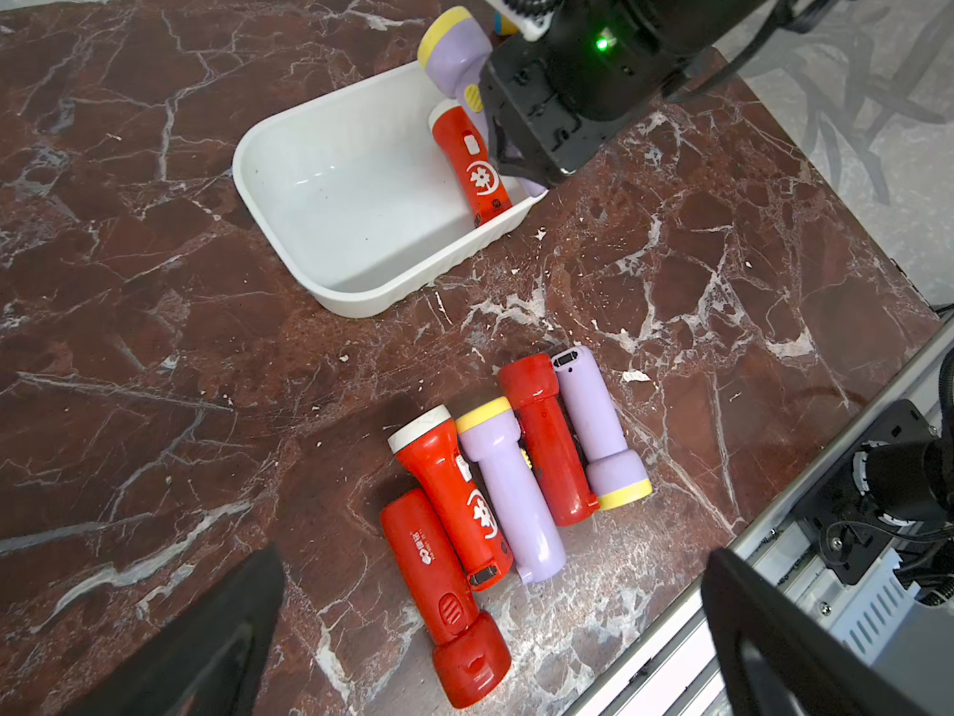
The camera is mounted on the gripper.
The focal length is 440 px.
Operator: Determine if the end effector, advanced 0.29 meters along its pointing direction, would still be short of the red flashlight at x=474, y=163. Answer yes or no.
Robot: yes
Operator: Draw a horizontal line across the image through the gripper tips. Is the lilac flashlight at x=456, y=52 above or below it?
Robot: above
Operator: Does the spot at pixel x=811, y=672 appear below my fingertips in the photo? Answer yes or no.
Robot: yes
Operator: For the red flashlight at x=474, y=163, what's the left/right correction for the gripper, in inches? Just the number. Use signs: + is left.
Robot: 0.5
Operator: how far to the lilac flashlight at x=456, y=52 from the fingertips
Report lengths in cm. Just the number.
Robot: 29.3
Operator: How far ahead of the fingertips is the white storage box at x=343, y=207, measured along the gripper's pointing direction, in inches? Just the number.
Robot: 13.2
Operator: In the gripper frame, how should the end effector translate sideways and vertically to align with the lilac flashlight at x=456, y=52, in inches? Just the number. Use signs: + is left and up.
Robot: [0.9, 4.3]
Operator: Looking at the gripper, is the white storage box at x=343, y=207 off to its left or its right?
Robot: left
